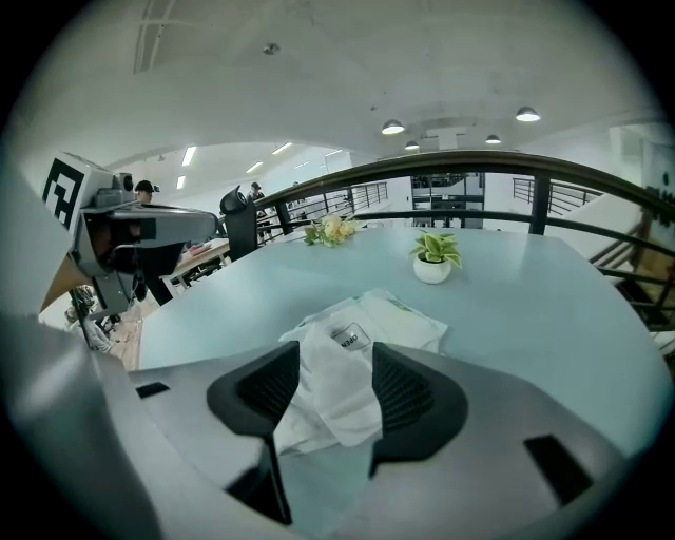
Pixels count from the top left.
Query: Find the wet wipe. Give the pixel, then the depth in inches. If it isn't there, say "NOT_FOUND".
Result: [340, 409], 3.5 inches
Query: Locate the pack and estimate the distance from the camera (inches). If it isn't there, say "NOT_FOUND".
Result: [409, 319], 6.0 inches
